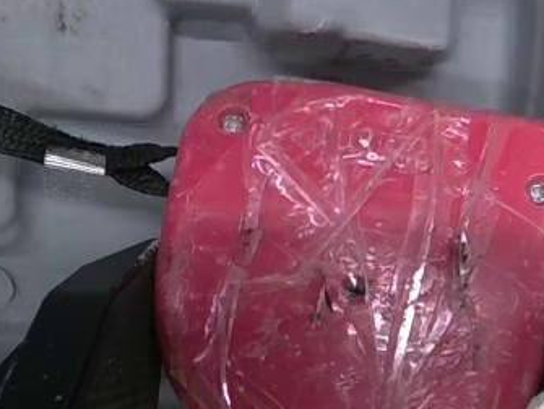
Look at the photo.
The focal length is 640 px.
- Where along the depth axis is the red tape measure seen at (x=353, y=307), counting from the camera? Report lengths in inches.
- 3 inches, roughly.
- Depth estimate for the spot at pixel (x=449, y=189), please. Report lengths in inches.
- Looks like 3 inches.
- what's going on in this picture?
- a close-up of a scuffed red plastic casing wrapped in clear tape, with a black strap beside it, on a grey moulded surface.
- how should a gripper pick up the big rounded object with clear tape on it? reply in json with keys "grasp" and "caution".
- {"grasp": "close the jaws on opposite sides of the hard casing", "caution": "avoid snagging the loose tape or the attached strap"}
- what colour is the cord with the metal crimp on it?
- the cord is black.
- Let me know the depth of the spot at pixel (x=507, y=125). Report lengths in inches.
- Maybe 4 inches.
